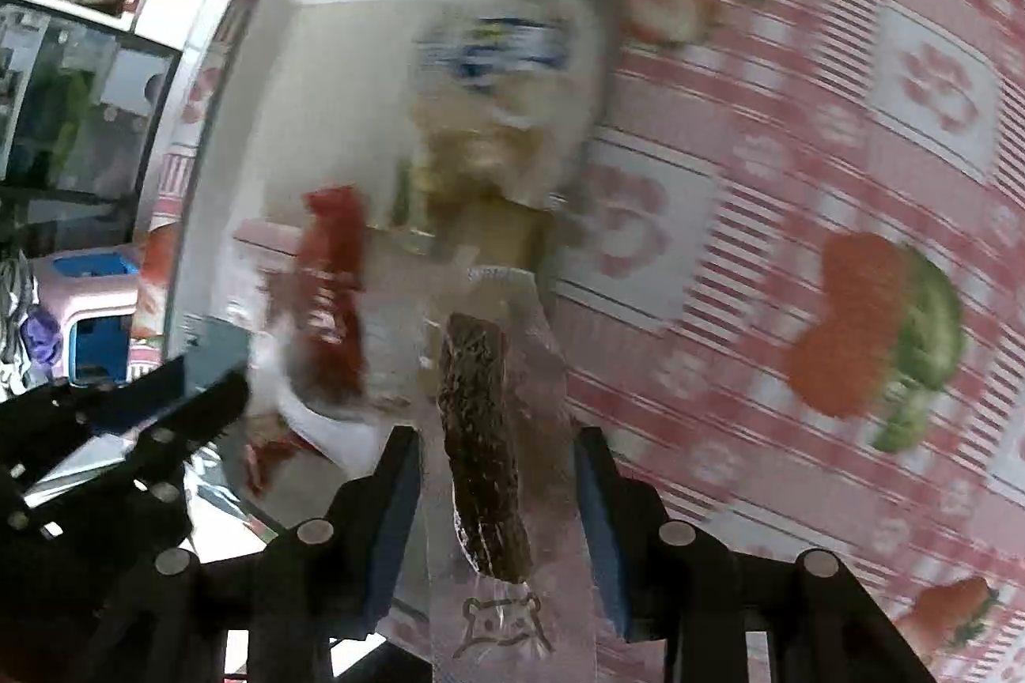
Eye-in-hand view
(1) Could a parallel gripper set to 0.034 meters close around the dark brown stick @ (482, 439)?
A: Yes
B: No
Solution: A
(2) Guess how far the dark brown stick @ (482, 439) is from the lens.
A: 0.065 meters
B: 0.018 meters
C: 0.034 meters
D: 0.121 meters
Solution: D
